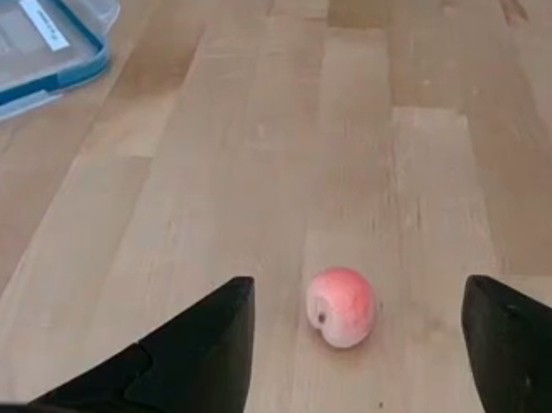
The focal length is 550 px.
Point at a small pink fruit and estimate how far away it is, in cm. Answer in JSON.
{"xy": [340, 299], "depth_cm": 22.4}
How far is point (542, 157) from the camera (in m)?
0.318
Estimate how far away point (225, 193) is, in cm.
29.9
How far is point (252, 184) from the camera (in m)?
0.304
